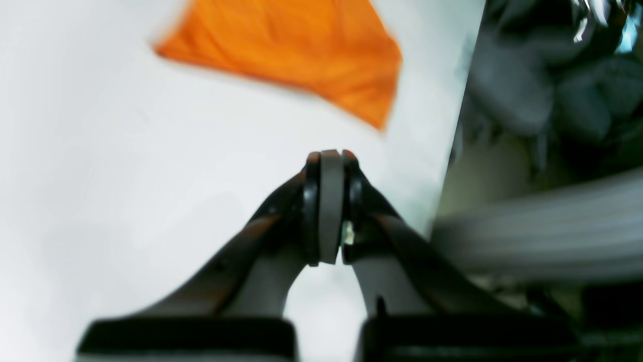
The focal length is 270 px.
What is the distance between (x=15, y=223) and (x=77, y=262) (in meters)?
0.05

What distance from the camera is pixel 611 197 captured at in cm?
20.6

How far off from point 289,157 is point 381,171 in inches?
4.34

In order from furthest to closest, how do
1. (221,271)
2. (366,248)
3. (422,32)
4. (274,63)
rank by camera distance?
(422,32)
(274,63)
(366,248)
(221,271)

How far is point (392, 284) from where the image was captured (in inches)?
2.83

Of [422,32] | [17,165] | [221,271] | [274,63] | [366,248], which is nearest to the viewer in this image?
[221,271]

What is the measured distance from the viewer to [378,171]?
0.32 metres

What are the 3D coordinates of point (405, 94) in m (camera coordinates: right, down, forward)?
(0.107, -0.122, 0.372)

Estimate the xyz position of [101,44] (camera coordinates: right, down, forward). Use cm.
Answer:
(-19.8, -12.2, 23.6)

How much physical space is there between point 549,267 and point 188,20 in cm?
41.0

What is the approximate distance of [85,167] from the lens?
0.21 metres

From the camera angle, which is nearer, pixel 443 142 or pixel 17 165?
pixel 17 165

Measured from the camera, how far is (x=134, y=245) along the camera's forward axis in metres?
0.21

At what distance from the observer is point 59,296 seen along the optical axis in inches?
7.29

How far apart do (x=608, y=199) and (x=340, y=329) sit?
24.5 cm

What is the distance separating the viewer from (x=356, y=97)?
1.102 ft

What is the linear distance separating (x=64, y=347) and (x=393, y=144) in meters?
0.34

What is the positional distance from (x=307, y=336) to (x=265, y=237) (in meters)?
0.21

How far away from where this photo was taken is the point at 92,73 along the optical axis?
227 millimetres

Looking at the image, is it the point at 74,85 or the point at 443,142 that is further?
the point at 443,142

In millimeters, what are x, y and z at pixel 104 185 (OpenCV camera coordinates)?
(-173, 1, 210)

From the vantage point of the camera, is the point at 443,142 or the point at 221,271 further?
the point at 443,142

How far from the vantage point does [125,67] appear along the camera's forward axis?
0.24 metres
